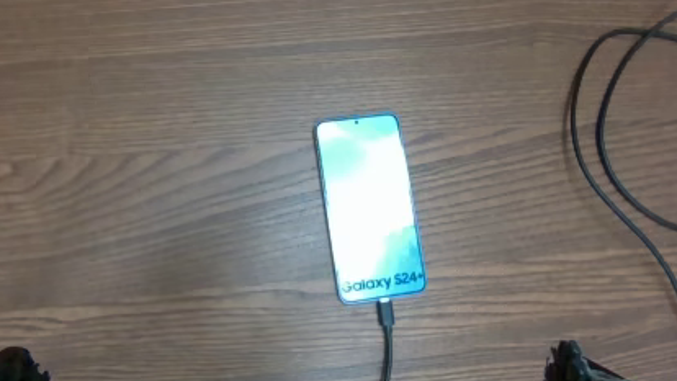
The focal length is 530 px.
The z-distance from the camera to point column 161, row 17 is 467 millimeters.
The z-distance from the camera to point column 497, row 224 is 484 millimeters.
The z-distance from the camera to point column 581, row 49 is 526 millimeters.
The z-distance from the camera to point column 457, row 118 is 495 millimeters.
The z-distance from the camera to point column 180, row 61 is 464 millimeters.
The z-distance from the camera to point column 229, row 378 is 427 millimeters.
